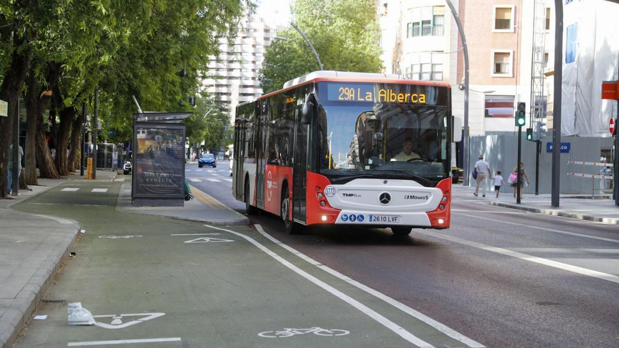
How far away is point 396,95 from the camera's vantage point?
14.5 metres

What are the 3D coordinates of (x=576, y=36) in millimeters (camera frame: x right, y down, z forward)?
(14442, -7423, 44688)

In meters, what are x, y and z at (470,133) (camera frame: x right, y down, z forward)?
(11.54, -2.89, 59.34)

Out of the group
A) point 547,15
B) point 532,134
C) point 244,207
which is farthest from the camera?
point 547,15

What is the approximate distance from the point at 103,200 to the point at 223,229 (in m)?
9.80

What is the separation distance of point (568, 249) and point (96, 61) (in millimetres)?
15774

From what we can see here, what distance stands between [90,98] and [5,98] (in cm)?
1689

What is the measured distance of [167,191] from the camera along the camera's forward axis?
2258cm

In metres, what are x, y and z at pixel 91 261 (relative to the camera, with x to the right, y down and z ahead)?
(-3.17, 1.27, 12.02)

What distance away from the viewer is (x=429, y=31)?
196ft

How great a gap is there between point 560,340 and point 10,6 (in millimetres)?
16506

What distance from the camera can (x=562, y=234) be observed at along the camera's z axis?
58.2ft

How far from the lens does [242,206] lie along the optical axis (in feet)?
81.5

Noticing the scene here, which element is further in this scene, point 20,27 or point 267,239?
point 20,27

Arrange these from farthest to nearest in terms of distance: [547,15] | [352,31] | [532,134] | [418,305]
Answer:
[352,31] > [547,15] > [532,134] > [418,305]

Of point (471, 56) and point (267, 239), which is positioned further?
point (471, 56)

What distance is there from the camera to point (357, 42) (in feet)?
225

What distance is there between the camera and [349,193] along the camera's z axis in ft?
46.4

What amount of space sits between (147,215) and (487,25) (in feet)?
143

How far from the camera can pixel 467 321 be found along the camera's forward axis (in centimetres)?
748

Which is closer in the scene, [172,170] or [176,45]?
[172,170]

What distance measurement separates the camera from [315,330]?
23.0 ft

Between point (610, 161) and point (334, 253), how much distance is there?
29.3 m
